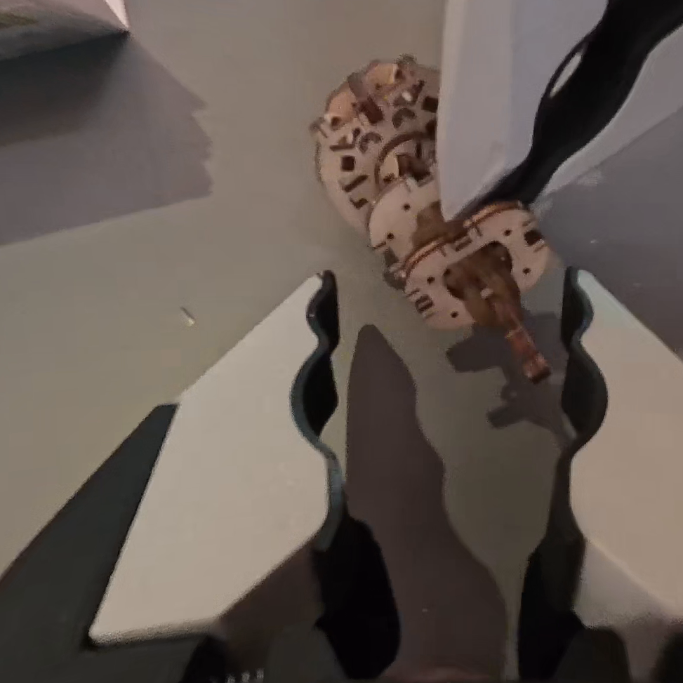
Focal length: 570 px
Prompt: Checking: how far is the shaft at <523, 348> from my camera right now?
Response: About 11.5 cm.

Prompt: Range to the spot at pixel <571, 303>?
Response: About 11.9 cm.

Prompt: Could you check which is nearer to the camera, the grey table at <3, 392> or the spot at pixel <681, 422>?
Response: The spot at pixel <681, 422>.

